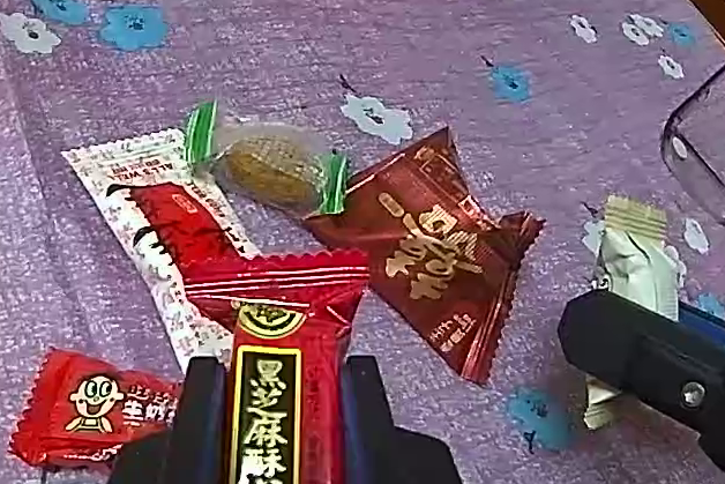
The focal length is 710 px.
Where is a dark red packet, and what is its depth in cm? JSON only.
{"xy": [445, 261], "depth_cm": 19.0}
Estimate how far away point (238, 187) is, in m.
0.206
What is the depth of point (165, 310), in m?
0.171
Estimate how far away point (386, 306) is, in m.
0.201
